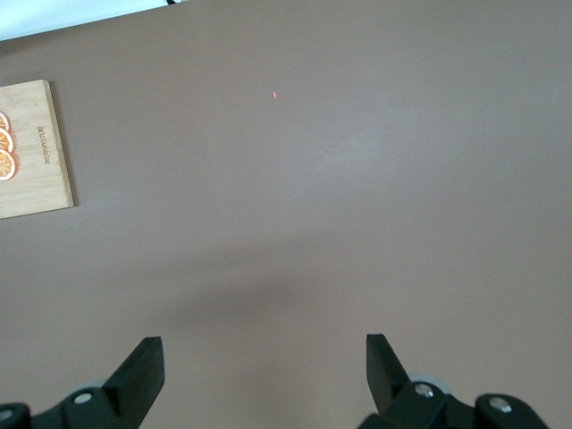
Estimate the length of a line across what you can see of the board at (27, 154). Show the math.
True size ≈ 23.6 cm
Edge pixels: (16, 85), (37, 212)
Apparent size = √((37 − 16)² + (212 − 85)²) = 129 px
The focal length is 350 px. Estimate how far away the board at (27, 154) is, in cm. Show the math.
Depth = focal length × true size / apparent size = 350 × 23.6 / 129 = 64.0 cm
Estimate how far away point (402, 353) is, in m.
0.648
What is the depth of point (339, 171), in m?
0.627
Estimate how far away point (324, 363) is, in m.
0.659
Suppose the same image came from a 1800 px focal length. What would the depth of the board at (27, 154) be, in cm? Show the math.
Depth = focal length × true size / apparent size = 1800 × 23.6 / 129 = 329.3 cm
